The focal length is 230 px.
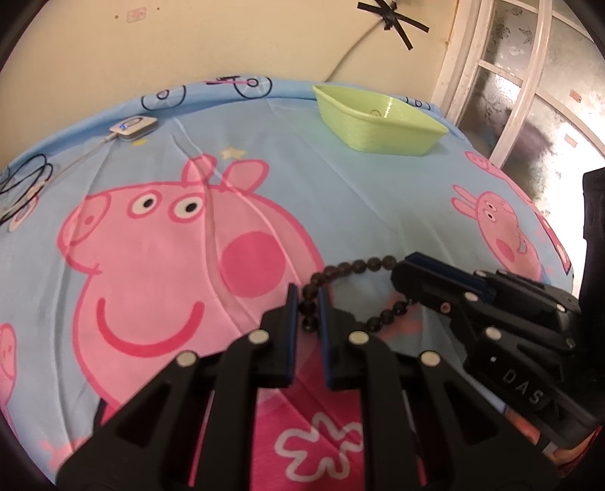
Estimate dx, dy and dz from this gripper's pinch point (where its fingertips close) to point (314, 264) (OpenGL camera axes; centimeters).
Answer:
(0.7, 2.0, -1.8)

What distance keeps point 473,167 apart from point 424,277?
35.5 cm

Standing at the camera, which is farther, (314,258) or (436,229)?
(436,229)

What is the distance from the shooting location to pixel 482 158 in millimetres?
381

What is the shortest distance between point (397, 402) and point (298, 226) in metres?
0.136

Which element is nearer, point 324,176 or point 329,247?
point 329,247

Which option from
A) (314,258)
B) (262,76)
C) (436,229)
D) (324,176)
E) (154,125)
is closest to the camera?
(314,258)

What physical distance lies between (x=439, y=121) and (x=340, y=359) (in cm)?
63.0

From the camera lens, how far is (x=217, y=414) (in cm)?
4.5

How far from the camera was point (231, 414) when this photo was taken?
0.150ft

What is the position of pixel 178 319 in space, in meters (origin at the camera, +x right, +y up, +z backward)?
(-0.070, -0.043, -0.110)

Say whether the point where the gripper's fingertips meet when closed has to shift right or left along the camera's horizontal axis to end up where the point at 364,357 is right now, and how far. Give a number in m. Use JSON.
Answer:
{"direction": "right", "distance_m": 0.020}

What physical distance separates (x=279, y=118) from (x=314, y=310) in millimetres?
293

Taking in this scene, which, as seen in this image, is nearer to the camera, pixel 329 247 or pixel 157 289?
pixel 157 289

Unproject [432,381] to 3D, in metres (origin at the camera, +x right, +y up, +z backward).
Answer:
(0.039, -0.043, -0.054)

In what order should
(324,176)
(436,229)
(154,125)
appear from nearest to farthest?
(436,229), (324,176), (154,125)

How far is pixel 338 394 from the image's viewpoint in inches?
3.82

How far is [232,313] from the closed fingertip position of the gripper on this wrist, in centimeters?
4.1

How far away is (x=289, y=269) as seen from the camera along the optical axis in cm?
14.3

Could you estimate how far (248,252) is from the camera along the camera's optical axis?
0.148m

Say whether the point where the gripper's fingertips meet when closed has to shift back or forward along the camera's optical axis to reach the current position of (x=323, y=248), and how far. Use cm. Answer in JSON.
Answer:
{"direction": "forward", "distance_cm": 2.8}

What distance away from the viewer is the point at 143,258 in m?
0.131

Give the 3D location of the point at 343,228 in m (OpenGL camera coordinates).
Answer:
(0.029, 0.009, -0.174)

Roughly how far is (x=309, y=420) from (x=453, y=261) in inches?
6.34

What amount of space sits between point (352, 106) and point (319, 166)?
216mm

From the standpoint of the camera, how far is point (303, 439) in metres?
0.079

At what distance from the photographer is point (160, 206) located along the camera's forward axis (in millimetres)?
164
